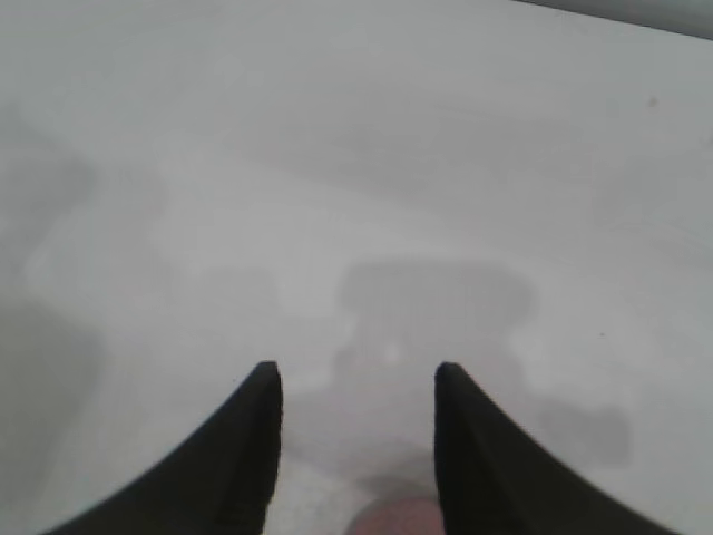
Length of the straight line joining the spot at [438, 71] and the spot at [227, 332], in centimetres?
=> Just about 17.8 centimeters.
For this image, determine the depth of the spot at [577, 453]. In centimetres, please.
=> Maybe 25.8 centimeters.
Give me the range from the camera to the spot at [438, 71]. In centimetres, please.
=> Around 30.9 centimeters.
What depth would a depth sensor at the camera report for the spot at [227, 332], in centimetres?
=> Looks like 29.4 centimeters.
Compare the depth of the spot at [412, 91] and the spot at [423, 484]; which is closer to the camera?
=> Closer: the spot at [423, 484]
